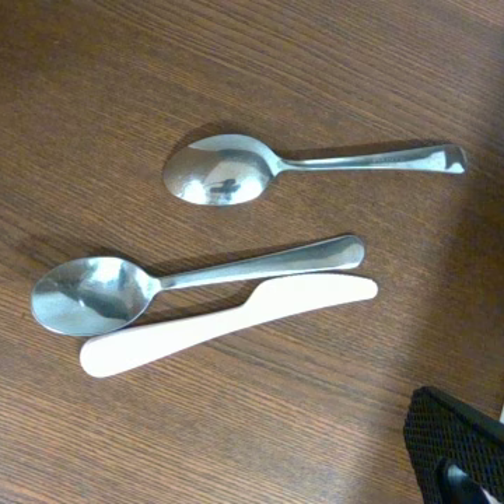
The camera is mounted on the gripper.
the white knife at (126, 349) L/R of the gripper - left
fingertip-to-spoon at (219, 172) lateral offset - 14 mm right
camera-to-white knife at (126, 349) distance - 248 mm
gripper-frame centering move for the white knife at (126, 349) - 37 mm left; 84 mm down
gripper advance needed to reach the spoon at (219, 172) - 188 mm
